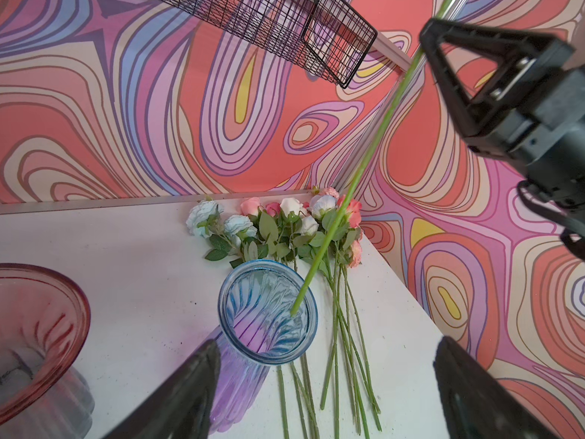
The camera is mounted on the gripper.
**A person facing the same way as the camera: which side of the vase at pixel x=26, y=311 is the green stem at pixel x=282, y=394 on for them, left or right?**
Right.

**If the picture were flipped upside down, would the green stem at pixel x=282, y=394 be above the vase at pixel x=26, y=311?**
Yes.

**If the gripper moved sideways into the vase at pixel x=26, y=311, which side of the gripper, right or left, would trail behind the contact, as the camera sees it?**
Right.

